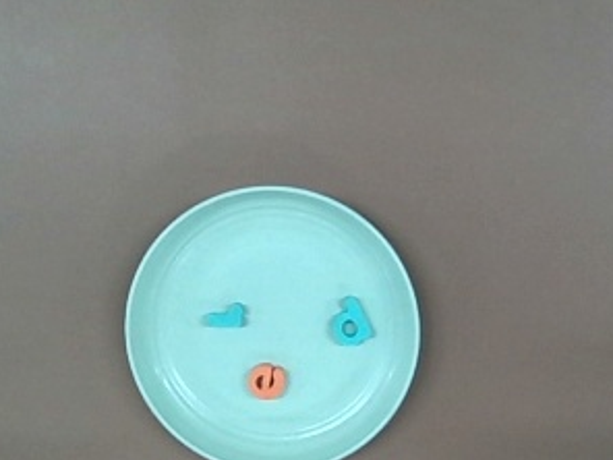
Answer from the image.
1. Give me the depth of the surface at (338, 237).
about 0.54 meters
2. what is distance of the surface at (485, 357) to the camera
about 0.55 meters
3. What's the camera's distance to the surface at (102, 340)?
about 0.57 meters
